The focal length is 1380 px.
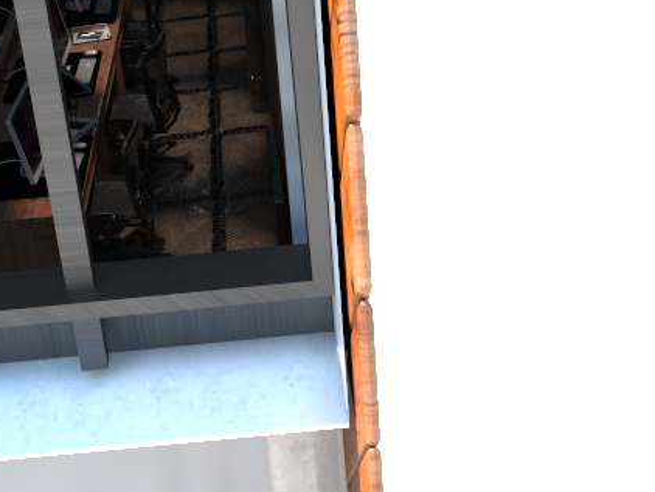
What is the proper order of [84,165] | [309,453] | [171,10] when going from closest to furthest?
[309,453] < [84,165] < [171,10]

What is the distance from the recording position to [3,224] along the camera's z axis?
28.3ft

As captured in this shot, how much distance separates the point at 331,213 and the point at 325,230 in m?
0.12

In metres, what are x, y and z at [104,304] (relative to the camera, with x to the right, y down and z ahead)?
(-0.47, 0.13, 2.91)

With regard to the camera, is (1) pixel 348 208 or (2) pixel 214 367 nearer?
(1) pixel 348 208

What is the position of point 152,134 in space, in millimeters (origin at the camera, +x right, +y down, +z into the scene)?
(-1426, -911, 11138)

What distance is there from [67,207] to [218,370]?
52 centimetres

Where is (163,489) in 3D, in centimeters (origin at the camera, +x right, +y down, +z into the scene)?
(-44, 65, 371)

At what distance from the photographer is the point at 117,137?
11.1 meters

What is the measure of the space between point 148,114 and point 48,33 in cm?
783

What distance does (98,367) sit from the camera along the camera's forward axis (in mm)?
3061

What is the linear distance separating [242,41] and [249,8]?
1.80 metres

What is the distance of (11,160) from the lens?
9.07 m

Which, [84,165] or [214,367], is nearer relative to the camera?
[214,367]

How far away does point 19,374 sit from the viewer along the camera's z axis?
3.11 meters

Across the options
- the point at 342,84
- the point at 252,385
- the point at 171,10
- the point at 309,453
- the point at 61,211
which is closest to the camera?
the point at 342,84

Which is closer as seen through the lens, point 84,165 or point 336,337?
point 336,337

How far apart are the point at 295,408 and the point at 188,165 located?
771 centimetres

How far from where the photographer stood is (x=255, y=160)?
10.6 metres

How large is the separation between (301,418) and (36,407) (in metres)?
0.59

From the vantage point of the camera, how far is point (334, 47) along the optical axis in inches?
92.6

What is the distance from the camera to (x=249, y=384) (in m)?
3.04

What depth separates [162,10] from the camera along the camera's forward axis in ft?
44.1
